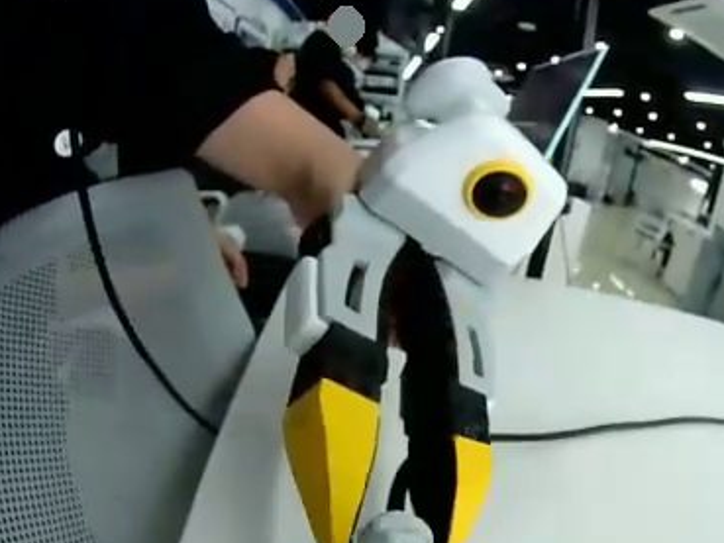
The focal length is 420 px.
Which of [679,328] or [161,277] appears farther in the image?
[679,328]

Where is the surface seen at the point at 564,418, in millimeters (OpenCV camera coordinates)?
(168, 115, 298)

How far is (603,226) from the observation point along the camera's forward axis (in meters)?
4.428

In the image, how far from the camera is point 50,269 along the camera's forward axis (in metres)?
0.170

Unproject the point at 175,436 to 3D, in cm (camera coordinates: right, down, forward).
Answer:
(-12.0, 9.8, 22.8)

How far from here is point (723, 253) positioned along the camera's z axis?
2.442 m

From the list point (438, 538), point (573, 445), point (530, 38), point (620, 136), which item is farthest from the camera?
point (620, 136)

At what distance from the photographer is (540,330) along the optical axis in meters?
0.447

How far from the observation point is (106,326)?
0.202 metres

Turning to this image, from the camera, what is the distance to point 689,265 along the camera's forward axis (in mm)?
2903

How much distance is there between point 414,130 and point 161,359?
0.202 meters

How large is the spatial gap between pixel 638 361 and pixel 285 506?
431 mm

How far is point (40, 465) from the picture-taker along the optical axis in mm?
128

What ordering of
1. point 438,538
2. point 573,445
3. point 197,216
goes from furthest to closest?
point 197,216 > point 573,445 > point 438,538

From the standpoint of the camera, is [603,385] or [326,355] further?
[603,385]

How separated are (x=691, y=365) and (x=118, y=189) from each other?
2.125 ft

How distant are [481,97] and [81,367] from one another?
0.225m

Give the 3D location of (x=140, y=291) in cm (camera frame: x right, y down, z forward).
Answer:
(-14.2, 0.6, 24.1)

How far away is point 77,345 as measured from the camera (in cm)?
17.6

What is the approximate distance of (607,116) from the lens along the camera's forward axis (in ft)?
14.276

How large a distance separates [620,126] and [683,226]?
1.881 metres

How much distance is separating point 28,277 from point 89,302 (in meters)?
0.044

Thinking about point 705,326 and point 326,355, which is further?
point 705,326
